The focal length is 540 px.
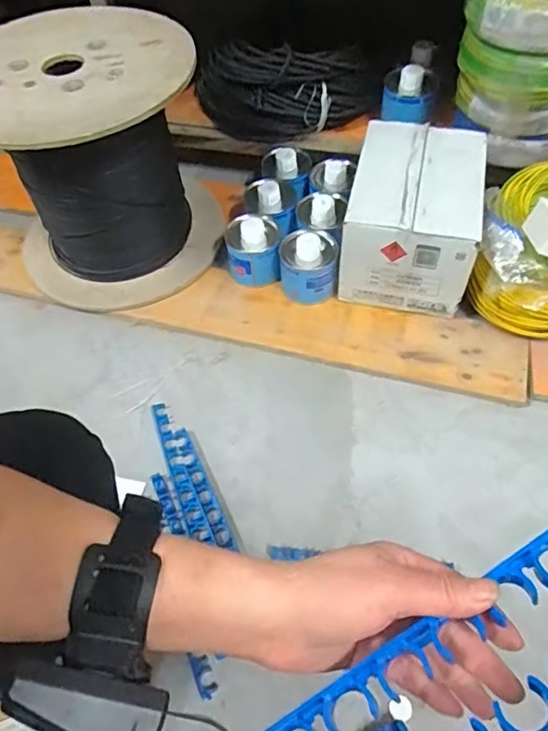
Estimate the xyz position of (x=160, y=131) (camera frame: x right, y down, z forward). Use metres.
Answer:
(-0.166, -0.343, 0.786)

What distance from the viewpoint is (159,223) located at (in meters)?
0.948

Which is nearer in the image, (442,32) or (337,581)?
(337,581)

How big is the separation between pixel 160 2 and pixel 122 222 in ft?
1.424

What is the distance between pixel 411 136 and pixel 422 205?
0.540 ft

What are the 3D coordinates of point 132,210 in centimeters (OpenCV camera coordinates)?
(-23.5, -25.8, 89.3)

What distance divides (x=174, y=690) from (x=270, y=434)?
353 mm

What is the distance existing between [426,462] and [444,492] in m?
0.049

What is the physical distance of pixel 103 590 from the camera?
0.802ft

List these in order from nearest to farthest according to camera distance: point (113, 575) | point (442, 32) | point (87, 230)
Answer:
point (113, 575)
point (87, 230)
point (442, 32)

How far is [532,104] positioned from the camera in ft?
2.804

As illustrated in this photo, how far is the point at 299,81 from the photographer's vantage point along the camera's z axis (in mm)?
992

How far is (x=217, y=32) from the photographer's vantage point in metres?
1.058

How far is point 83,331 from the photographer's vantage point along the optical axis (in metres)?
0.951

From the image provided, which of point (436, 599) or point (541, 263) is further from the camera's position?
point (541, 263)

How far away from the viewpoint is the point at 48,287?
1.003 meters

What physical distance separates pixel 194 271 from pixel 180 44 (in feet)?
1.198

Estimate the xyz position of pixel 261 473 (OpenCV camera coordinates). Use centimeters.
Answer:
(-1.9, 16.1, 80.8)

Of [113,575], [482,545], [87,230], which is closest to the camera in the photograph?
[113,575]

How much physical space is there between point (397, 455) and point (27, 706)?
0.638 m

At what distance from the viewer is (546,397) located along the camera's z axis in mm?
830

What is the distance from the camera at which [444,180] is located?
2.748 feet

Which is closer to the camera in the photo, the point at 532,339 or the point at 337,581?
the point at 337,581
